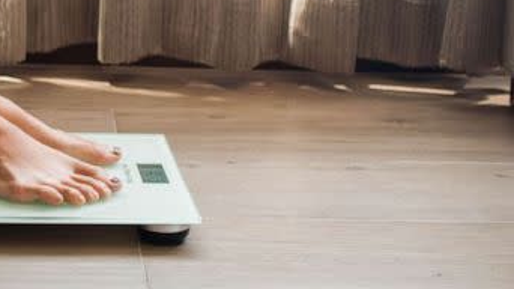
Query: What's the camera's distance to the scale's rubber foot pad located at <163, 237>? Write numbers in words.
Result: one hundred seventy centimetres
Query: Calculate the distance from the scale's rubber foot pad located at <163, 237> to the bathroom scale located at <122, 208>. Write numbers in words.
Result: five centimetres
